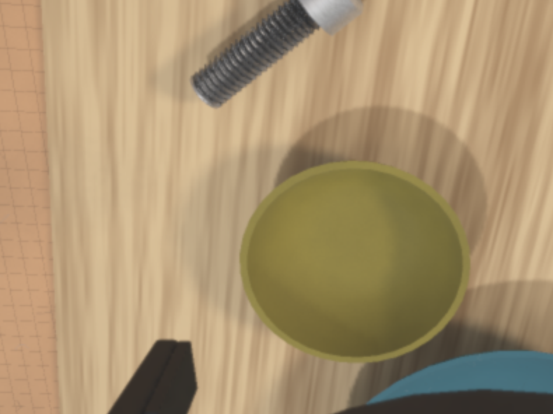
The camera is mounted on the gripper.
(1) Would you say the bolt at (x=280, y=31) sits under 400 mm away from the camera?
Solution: Yep
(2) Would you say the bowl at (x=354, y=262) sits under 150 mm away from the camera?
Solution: Nope
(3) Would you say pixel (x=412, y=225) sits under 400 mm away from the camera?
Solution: Yep
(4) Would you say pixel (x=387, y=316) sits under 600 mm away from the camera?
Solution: Yep
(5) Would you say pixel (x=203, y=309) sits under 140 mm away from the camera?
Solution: Nope
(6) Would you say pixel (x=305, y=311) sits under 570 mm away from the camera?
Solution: Yep
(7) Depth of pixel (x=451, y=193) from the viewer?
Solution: 254 mm
